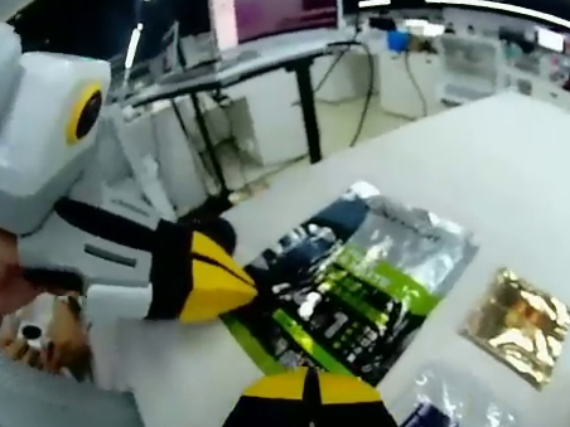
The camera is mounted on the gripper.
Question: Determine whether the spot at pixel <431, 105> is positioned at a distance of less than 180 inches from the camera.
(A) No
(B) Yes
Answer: (B)

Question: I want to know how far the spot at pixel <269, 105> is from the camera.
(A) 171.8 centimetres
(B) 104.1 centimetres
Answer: (A)

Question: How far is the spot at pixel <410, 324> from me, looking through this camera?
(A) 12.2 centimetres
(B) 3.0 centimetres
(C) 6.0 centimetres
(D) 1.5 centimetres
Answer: (A)

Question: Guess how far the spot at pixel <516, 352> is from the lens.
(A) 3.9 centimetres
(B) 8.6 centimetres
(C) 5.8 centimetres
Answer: (B)

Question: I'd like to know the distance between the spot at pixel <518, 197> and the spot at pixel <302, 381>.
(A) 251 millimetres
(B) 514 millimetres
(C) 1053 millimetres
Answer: (A)

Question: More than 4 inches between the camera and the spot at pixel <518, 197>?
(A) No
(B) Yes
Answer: (B)

